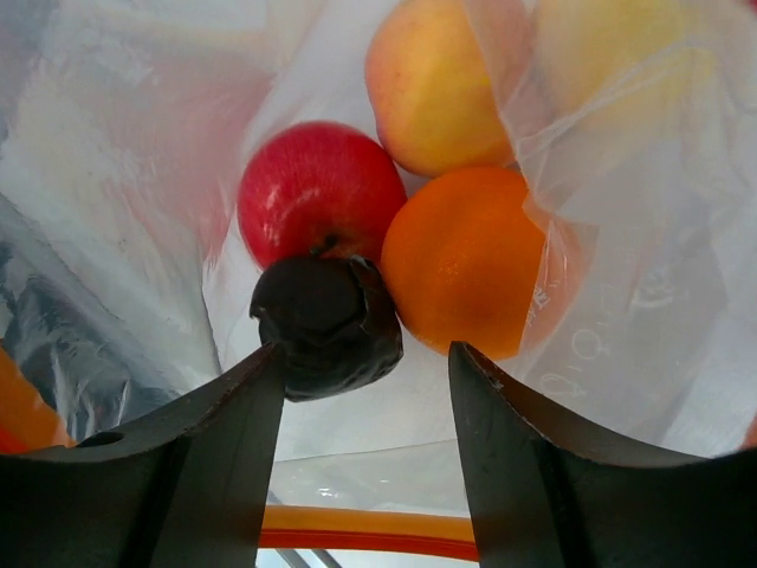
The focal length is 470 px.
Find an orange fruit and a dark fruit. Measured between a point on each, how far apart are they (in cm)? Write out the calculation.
Orange fruit: pixel (461, 255), depth ≈ 16.4 cm
Dark fruit: pixel (327, 308), depth ≈ 16.0 cm
Difference across the image ≈ 5.1 cm
Depth difference = 16.4 - 16.0 = 0.4 cm
Straight-line distance = √(difference across the image² + depth difference²) = √(5.1² + 0.4²) = 5.1 cm
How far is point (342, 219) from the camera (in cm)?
19.5
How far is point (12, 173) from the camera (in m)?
0.431
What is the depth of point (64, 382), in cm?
32.5
